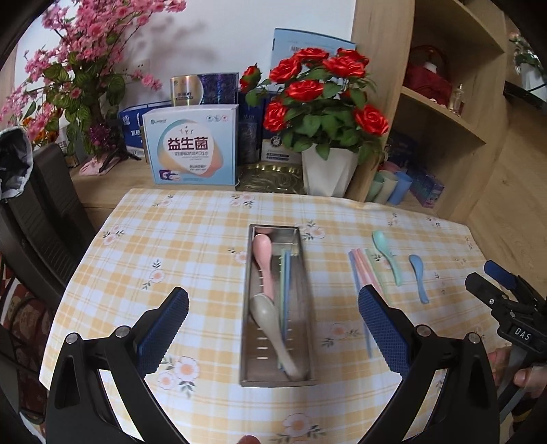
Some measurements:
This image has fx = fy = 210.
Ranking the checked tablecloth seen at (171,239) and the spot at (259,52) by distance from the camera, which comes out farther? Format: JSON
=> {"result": "spot at (259,52)"}
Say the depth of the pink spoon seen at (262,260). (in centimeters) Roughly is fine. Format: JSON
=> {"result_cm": 38}
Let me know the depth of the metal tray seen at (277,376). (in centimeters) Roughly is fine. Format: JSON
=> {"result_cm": 24}
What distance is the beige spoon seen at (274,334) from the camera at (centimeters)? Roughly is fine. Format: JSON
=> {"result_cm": 28}
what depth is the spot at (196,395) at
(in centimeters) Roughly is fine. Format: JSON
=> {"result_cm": 20}
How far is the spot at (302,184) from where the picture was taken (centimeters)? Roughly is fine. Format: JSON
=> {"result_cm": 67}
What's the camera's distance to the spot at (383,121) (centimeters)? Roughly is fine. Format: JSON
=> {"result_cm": 34}
